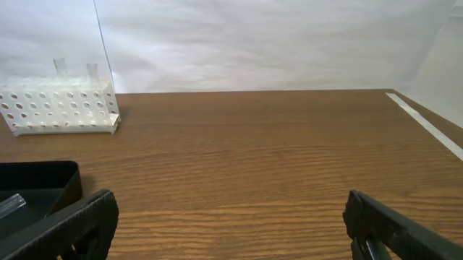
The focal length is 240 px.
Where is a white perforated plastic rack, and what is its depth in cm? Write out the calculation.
Position in the image: (61, 104)
Opposite edges: (58, 64), (60, 132)
Apparent span = √((60 − 58)² + (132 − 64)²) = 68 px
Real span ≈ 12.3 cm
Depth = focal length × real span / apparent span = 240 × 12.3 / 68 = 43.4 cm
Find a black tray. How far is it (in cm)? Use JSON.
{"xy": [44, 180], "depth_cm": 31.6}
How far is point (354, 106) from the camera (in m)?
0.583
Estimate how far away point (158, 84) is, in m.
0.602
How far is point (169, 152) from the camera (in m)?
0.405
